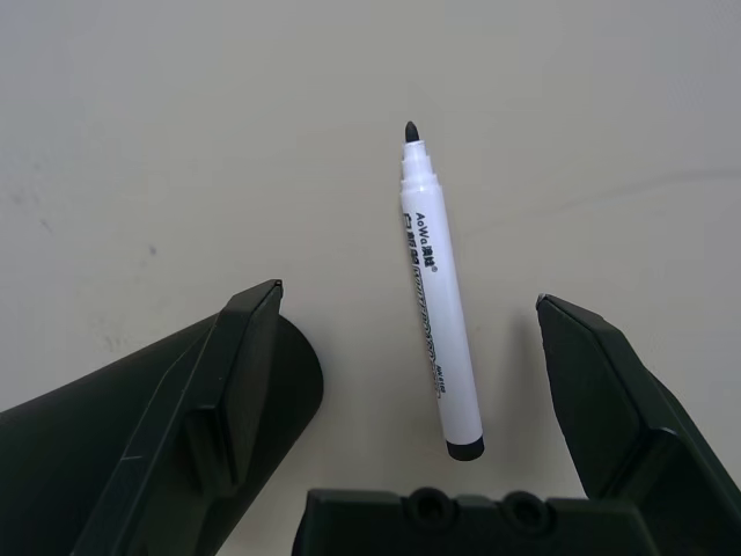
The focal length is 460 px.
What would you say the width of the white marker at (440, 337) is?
~0.6 in
